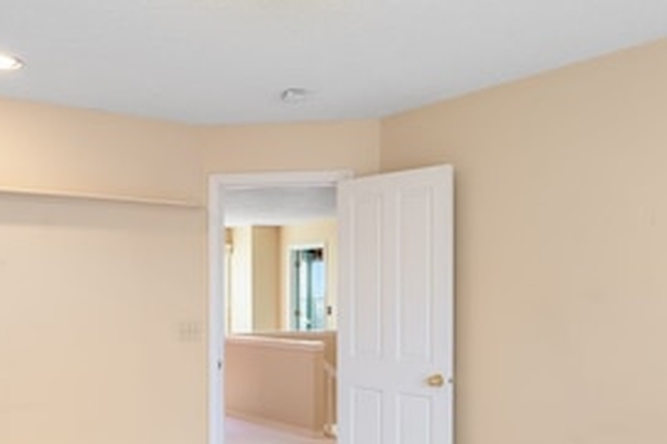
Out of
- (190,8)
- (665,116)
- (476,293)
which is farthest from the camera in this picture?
(476,293)

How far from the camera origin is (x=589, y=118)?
3467 millimetres

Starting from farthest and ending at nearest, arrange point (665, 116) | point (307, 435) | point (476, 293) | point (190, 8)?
point (307, 435) → point (476, 293) → point (665, 116) → point (190, 8)

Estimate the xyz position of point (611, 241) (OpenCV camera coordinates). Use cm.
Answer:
(117, 10, 336)

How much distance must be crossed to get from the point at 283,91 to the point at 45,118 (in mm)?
1312

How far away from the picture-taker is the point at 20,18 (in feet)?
8.72

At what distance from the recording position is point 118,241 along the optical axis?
4.05 m

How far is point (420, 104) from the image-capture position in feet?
13.6

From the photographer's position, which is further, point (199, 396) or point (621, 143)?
point (199, 396)

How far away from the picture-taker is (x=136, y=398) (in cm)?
404

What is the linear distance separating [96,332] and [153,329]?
1.17ft

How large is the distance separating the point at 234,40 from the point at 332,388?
15.1 feet

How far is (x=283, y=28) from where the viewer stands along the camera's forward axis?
290 cm

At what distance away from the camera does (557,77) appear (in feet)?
11.8

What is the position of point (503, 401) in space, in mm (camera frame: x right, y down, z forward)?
(823, 903, 3716)

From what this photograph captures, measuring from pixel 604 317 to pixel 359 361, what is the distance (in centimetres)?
136

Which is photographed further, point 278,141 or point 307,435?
point 307,435

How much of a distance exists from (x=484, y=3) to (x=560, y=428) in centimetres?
193

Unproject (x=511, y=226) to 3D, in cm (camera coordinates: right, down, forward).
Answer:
(85, 4, 376)

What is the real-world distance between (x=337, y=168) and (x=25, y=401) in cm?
223

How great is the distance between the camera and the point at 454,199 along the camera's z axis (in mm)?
4003

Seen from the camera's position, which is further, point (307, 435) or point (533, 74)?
point (307, 435)

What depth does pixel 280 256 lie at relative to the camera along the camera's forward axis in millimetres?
11778
